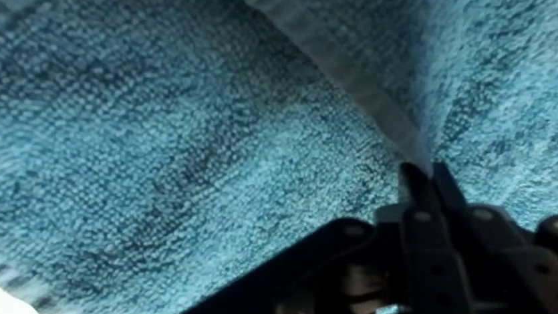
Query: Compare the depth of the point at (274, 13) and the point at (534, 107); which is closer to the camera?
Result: The point at (274, 13)
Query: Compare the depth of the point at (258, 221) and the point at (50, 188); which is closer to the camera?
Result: The point at (50, 188)
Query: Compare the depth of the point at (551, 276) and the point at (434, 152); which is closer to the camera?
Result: The point at (551, 276)
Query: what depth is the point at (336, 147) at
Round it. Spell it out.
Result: Seventeen centimetres
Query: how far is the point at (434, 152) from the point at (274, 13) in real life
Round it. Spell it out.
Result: Nine centimetres
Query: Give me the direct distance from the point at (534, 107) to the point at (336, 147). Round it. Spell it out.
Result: Nine centimetres
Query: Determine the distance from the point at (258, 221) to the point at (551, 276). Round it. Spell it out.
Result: Ten centimetres
